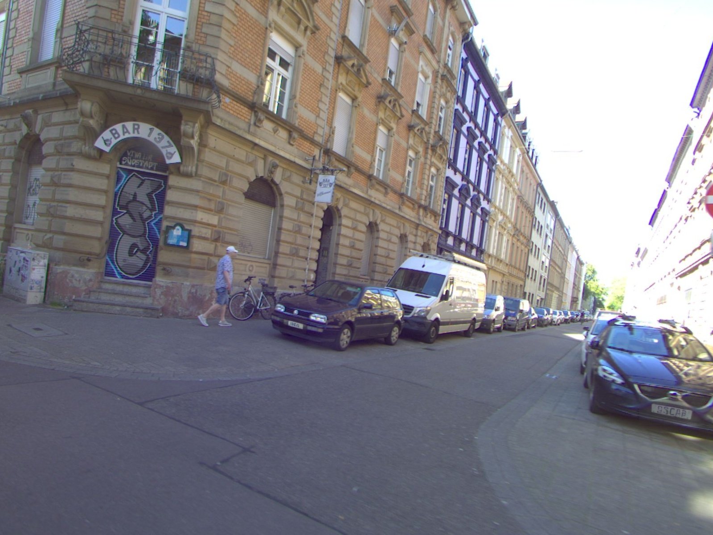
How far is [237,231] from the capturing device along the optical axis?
11.3 m

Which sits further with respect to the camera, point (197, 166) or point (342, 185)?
point (342, 185)

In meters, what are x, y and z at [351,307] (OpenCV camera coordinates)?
(-0.12, 0.85, 9.61)

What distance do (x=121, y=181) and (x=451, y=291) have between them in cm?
992

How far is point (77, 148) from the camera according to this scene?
31.2 feet

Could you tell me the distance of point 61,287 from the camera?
9.37 m

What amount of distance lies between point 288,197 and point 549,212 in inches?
2145

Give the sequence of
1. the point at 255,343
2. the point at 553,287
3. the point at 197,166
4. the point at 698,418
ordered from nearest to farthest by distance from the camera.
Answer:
the point at 698,418 < the point at 255,343 < the point at 197,166 < the point at 553,287

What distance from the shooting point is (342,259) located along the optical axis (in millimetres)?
16129

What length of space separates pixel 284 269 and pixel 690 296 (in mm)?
22343

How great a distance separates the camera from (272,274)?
42.1 feet

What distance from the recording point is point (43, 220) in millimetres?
10037

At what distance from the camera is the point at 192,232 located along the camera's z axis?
10140mm

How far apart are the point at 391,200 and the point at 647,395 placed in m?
14.1

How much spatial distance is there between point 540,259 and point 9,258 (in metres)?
57.5

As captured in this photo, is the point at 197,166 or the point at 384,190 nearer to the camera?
the point at 197,166

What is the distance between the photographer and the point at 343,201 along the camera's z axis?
15.9m

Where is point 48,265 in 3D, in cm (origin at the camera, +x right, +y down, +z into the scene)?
(-688, -4, 964)

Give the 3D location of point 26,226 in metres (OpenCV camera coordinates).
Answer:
(-8.45, -1.00, 11.08)

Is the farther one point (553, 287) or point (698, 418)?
point (553, 287)

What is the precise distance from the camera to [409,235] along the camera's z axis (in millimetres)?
21154

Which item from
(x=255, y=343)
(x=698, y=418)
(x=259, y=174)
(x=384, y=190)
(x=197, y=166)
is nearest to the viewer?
(x=698, y=418)

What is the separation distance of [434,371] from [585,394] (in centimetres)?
299
